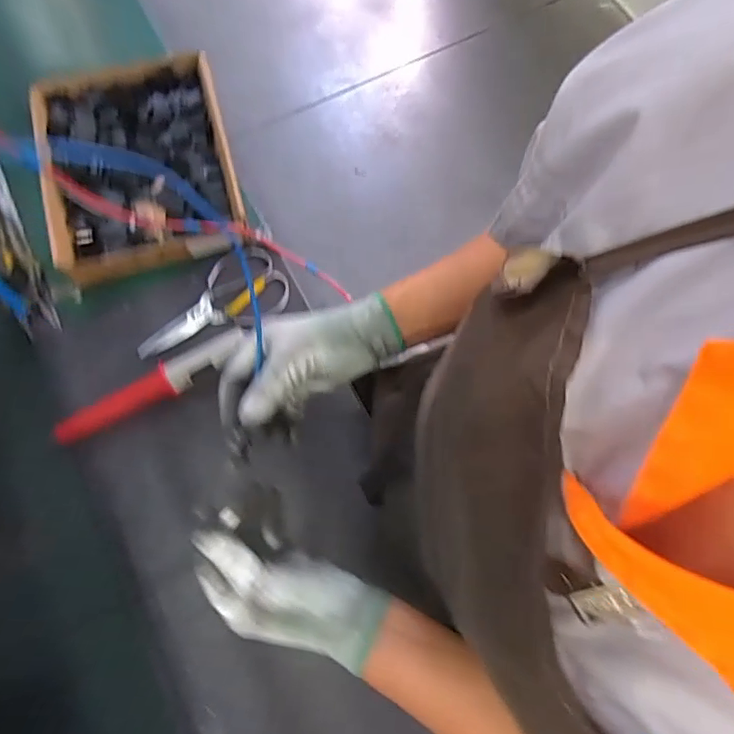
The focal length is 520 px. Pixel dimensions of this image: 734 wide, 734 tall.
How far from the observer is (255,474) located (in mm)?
579

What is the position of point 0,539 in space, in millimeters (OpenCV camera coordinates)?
(-474, 223, 670)

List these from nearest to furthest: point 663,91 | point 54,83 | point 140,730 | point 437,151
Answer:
point 663,91, point 140,730, point 54,83, point 437,151

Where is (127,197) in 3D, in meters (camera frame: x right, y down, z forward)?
(-0.345, -0.245, 0.747)

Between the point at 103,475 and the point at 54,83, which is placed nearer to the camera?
the point at 103,475

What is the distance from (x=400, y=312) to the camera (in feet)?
1.38

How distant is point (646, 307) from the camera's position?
18.7cm

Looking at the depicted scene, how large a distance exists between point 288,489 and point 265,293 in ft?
0.92

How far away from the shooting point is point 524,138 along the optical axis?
1928mm

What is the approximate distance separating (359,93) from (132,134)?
1278 mm

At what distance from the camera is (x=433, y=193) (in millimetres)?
1884

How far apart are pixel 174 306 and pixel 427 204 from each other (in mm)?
1372

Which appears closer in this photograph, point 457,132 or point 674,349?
point 674,349

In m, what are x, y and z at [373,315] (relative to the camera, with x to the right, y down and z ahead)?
(0.005, -0.041, 0.415)

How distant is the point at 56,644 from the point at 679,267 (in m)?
0.74

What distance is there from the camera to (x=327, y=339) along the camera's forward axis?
407mm

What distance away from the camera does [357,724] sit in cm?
59.1

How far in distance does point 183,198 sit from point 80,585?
537 millimetres

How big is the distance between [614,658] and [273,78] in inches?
89.78

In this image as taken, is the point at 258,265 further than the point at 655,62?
Yes

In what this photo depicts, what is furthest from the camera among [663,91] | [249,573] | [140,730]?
[140,730]

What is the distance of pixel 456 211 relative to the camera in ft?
6.31

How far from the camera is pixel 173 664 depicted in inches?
24.23
